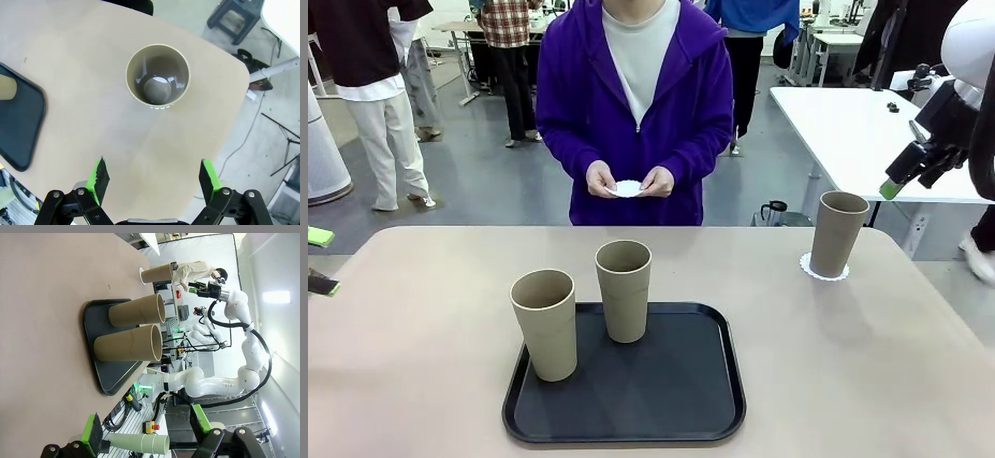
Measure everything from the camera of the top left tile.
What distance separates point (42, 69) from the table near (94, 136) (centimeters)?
23.8 centimeters
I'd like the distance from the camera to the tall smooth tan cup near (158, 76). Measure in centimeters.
36.9 centimeters
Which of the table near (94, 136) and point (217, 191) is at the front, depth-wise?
point (217, 191)
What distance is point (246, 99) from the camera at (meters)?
1.230 meters
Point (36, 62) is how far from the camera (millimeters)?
383 millimeters
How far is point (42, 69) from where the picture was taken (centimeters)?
38.3 centimeters
